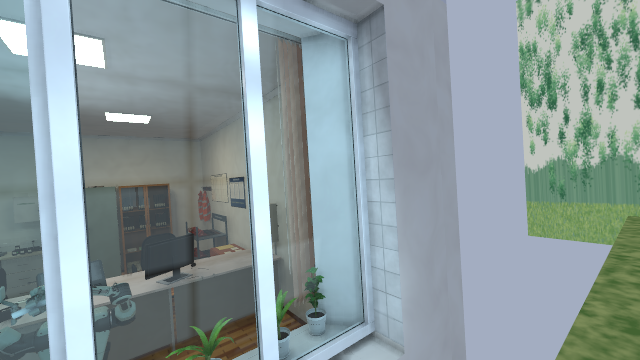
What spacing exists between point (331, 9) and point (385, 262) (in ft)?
4.661

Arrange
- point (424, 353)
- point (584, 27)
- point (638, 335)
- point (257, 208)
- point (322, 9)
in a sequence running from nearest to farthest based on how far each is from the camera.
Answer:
point (257, 208) → point (322, 9) → point (424, 353) → point (638, 335) → point (584, 27)

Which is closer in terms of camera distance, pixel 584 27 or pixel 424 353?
pixel 424 353

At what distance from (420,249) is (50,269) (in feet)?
5.238

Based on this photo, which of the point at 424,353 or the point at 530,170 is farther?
the point at 530,170

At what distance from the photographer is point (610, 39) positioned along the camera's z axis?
1127.3 centimetres

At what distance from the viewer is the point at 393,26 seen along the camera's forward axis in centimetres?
143.2

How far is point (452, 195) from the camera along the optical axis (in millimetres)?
1784

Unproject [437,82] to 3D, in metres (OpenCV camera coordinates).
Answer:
(0.770, -0.639, 1.705)

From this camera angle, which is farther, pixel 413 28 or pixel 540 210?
pixel 540 210

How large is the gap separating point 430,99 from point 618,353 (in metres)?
4.462

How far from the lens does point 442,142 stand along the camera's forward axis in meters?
1.722

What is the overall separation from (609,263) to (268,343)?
28.974ft

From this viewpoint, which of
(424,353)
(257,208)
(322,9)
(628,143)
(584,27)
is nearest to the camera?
(257,208)

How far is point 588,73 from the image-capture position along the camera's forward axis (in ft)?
38.880

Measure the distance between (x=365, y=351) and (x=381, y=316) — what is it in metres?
0.203

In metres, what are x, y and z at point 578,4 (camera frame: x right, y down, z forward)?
(11.906, -8.083, 11.980)

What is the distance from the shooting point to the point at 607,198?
11.603 metres

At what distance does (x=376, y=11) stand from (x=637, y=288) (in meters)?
7.342

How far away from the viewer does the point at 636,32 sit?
421.50 inches

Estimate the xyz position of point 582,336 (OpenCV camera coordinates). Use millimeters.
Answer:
(3718, 2217, 3684)

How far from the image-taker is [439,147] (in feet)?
5.565

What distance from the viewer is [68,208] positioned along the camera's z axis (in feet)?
2.526
